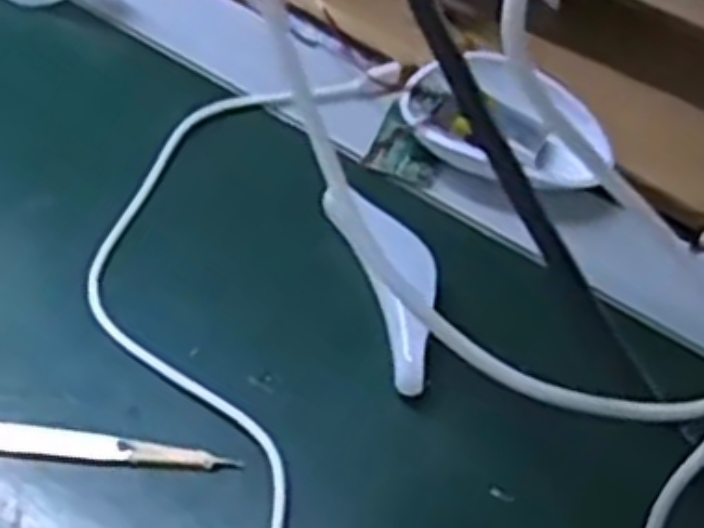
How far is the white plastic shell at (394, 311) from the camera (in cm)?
42.4
